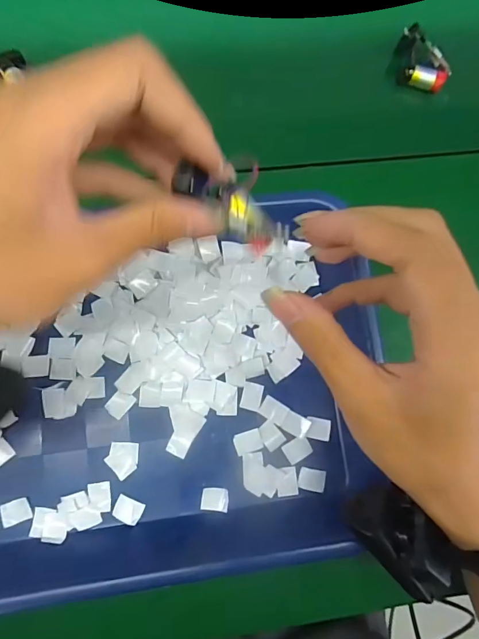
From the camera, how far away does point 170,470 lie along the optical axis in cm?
28.8

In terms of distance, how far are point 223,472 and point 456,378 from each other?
19.2 cm

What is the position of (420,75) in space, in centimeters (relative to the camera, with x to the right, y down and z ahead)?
(15.5, -20.9, 34.3)

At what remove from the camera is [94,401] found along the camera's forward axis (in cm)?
29.1

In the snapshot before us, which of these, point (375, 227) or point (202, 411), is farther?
point (202, 411)

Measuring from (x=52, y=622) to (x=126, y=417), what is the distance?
0.742 feet

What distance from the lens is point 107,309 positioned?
0.299m

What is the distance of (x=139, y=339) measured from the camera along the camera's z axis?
0.298 metres

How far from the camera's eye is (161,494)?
0.942 feet

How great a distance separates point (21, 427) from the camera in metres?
0.286

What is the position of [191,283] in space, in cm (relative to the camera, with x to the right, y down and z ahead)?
(-3.6, -2.7, 30.1)

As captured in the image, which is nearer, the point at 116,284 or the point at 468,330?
the point at 468,330

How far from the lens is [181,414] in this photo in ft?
0.960

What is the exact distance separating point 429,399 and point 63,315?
252mm

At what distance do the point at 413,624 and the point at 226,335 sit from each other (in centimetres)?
41.6

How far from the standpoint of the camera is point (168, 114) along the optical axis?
14.4 cm

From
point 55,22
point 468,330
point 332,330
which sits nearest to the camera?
point 468,330

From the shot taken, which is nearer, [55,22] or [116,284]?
[116,284]

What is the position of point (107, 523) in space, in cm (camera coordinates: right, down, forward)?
(-9.3, 14.2, 28.0)

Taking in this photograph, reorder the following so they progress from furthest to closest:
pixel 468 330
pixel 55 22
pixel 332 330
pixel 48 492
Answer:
1. pixel 55 22
2. pixel 48 492
3. pixel 332 330
4. pixel 468 330

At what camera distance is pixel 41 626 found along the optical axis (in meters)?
0.352

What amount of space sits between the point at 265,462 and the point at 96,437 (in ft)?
0.405

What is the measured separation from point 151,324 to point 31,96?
0.195 meters
